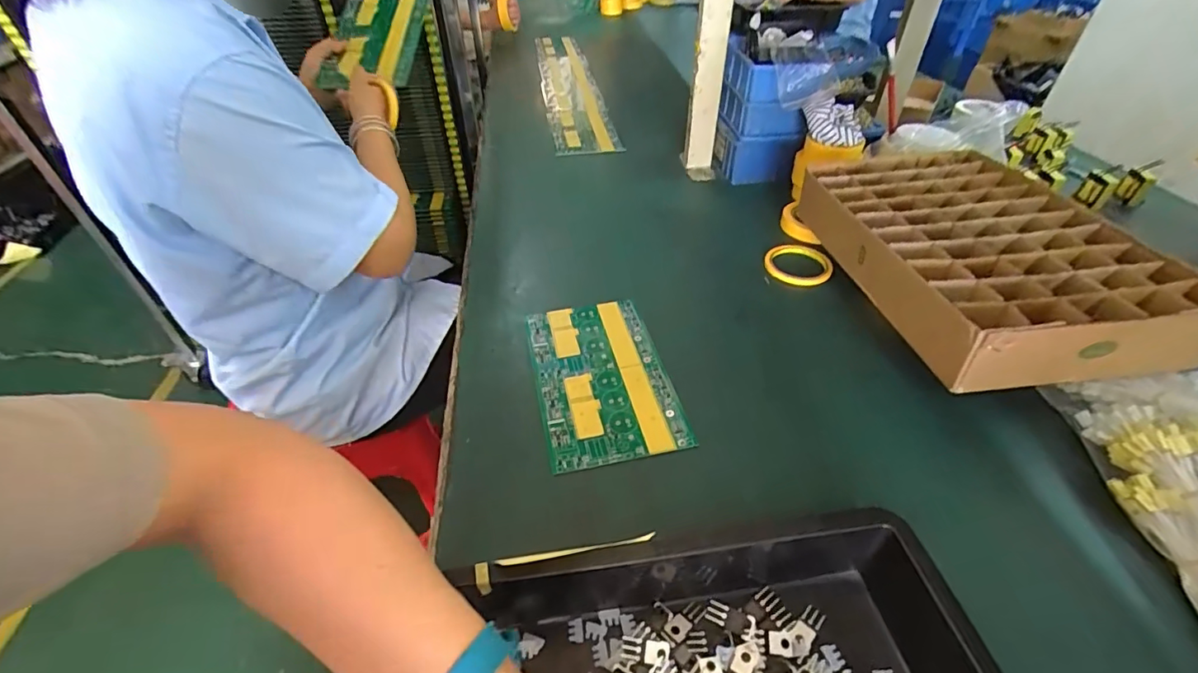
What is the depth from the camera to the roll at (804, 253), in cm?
75.5
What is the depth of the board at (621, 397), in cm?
57.6
